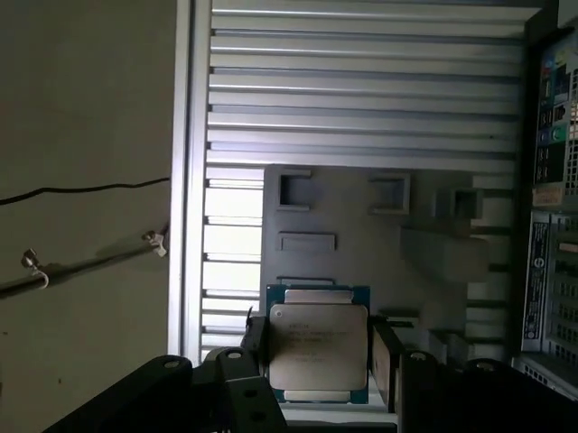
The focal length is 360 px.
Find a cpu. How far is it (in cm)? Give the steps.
Position in the image: (319, 347)
Edges: (317, 286), (317, 402)
Size in pixels = 402 - 286 = 116 px
True size ≈ 5.1 cm
Distance = focal length × true size / size in pixels = 360 × 5.1 / 116 = 15.8 cm
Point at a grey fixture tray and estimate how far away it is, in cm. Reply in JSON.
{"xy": [362, 234], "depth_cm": 37.2}
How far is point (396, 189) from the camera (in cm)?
35.9
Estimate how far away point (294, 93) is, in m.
0.374
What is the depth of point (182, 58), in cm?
37.3
